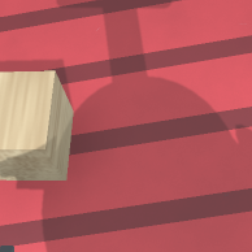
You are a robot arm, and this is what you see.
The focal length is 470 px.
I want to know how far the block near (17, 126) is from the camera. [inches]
9.1in.
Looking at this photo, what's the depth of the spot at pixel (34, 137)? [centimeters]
22.8cm.
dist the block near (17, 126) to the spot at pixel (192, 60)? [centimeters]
11.8cm.
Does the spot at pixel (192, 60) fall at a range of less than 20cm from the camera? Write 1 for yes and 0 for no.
0
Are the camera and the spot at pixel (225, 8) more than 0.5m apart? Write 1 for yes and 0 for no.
0
